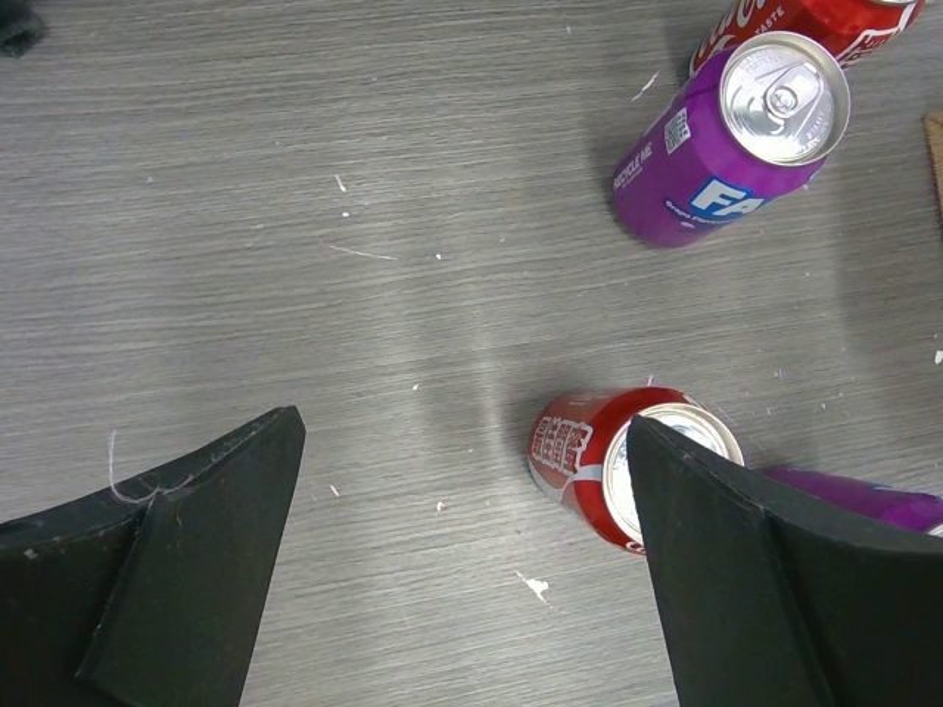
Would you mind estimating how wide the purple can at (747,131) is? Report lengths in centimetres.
Approximately 5.9 centimetres.
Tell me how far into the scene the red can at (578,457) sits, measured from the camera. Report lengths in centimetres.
About 21.7 centimetres.
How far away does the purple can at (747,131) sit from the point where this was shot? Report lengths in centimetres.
It's roughly 21.9 centimetres from the lens.
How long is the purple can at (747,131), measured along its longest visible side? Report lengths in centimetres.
11.4 centimetres.
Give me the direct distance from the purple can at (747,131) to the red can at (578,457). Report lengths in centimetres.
Estimated: 14.1 centimetres.
